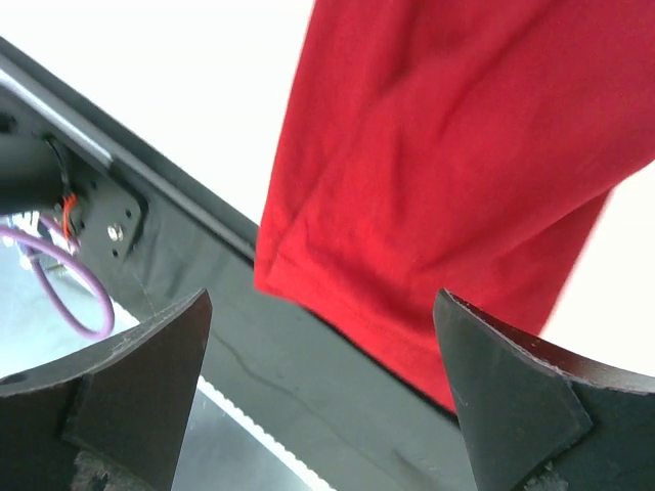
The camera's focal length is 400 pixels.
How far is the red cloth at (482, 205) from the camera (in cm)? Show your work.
Actual span ≈ 18.9 cm
Edges: (266, 205), (602, 205)
Span in the image = 602 - 266 = 336 px
Distance from the camera = focal length · actual span / span in the image = 400 · 18.9 / 336 = 22.5 cm
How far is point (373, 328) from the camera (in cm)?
26.2
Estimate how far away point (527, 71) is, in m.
0.194
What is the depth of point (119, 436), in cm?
8.5
